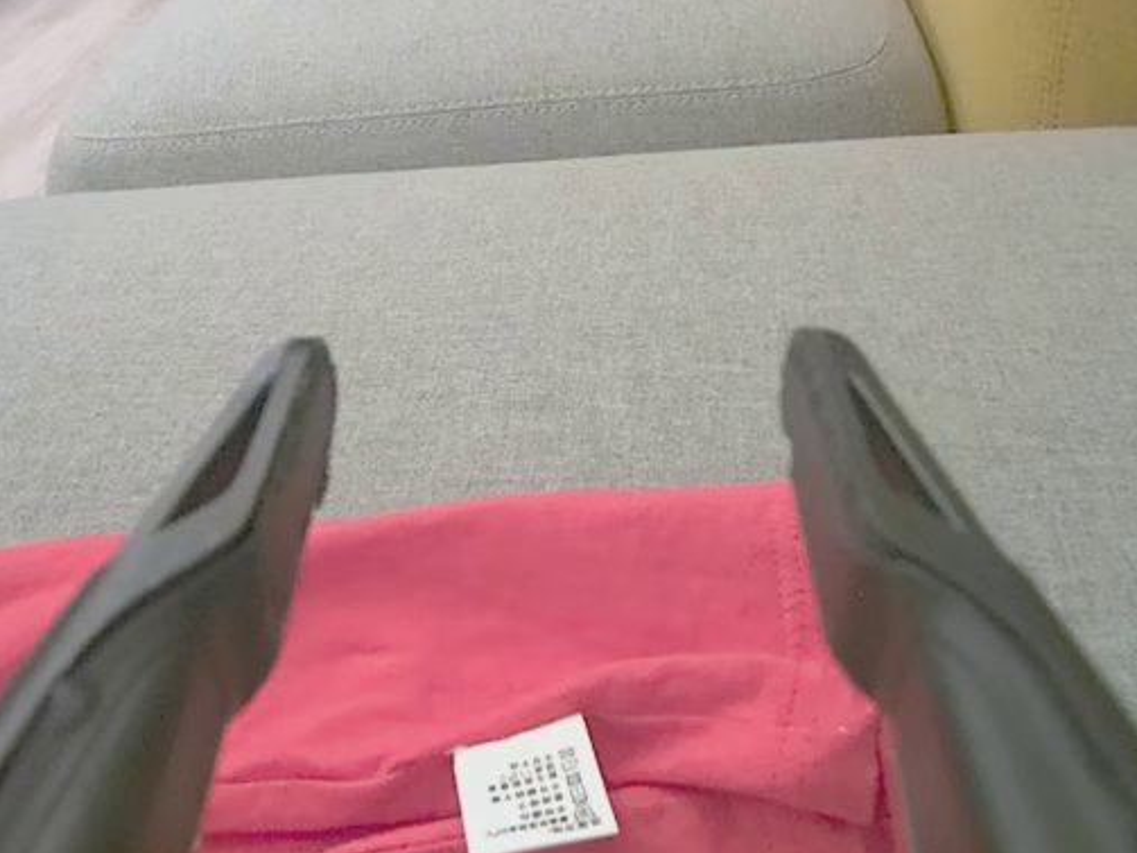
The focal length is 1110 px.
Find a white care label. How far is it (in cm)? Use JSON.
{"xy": [534, 797], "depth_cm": 20.5}
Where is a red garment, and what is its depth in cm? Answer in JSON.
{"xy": [496, 616], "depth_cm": 25.0}
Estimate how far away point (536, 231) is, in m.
0.419
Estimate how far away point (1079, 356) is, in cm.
31.6
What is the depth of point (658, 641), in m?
0.246
